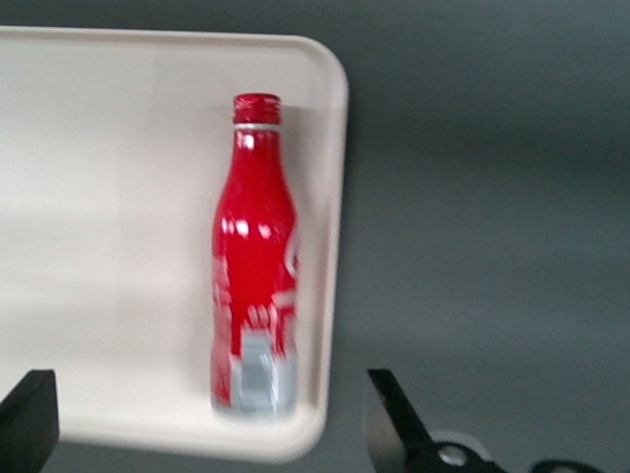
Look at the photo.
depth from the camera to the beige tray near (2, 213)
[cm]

approx. 36.0 centimeters

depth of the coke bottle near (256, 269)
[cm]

approx. 31.0 centimeters

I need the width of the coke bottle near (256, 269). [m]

approx. 0.051 meters

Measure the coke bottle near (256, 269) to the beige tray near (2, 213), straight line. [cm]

approx. 18.4 centimeters

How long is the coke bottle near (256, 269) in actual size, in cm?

approx. 19.8 centimeters

